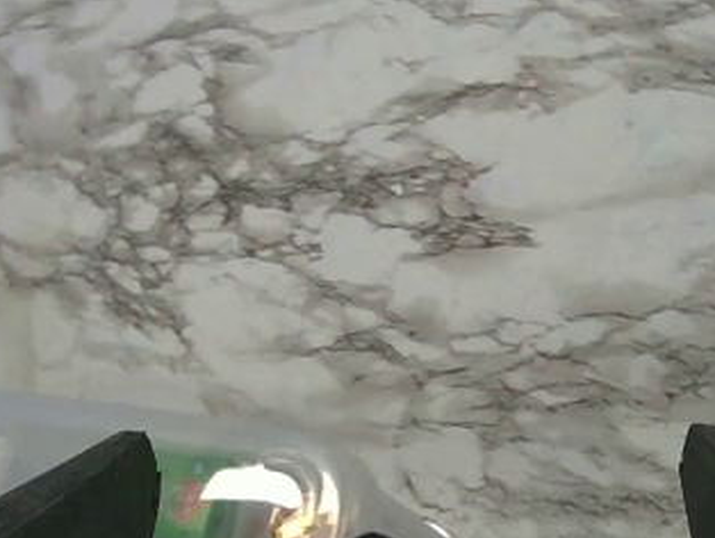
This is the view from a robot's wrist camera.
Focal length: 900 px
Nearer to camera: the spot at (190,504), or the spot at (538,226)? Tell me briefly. the spot at (190,504)
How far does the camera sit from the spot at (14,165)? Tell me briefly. Roughly 65.4cm from the viewpoint.
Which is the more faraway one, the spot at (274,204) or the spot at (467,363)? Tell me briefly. The spot at (274,204), I'd say.
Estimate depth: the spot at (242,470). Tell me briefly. 31.3cm from the camera.
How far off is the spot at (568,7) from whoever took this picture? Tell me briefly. Roughly 51.6cm.
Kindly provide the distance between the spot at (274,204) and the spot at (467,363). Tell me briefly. About 16.7cm.
